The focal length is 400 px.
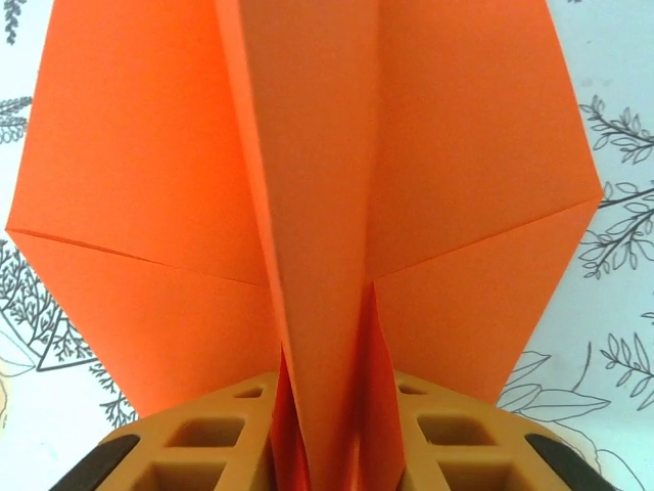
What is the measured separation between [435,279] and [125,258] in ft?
0.213

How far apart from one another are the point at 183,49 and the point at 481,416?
0.297ft

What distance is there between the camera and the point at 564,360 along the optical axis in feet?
0.298

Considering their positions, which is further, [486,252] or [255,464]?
[486,252]

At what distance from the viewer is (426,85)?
80mm

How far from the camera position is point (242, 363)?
87mm

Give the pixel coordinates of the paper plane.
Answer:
(307, 184)

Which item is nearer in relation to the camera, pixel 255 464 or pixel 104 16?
pixel 255 464

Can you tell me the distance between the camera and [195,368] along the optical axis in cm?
8.7

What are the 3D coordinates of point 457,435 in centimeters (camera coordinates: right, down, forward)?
(2.4, 3.5, 7.3)

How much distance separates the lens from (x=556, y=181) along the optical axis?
0.275ft

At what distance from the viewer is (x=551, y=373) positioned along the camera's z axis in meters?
0.091

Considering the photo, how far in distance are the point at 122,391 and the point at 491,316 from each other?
0.272 feet

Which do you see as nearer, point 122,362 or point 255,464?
point 255,464

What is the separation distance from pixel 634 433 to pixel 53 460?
0.460ft

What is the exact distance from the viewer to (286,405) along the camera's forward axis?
7.9 cm

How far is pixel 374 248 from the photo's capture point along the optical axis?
83 millimetres

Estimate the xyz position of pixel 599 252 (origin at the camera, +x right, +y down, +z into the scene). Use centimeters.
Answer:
(6.0, 0.2, 8.8)
